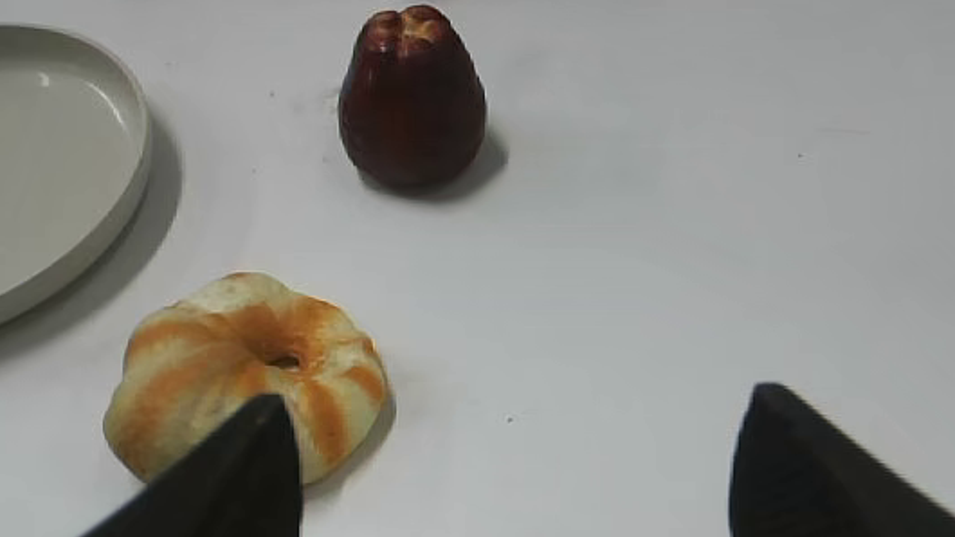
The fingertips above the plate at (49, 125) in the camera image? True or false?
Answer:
False.
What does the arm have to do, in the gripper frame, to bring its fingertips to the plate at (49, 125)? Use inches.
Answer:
Go 9.5 in to the left, 1.9 in down and 14.5 in forward.
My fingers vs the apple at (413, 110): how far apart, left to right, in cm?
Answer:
That's 4.3 cm to the left.
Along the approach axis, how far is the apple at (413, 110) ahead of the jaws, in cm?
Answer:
Approx. 30.6 cm.
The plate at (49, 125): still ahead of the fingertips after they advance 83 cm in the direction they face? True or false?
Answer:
False
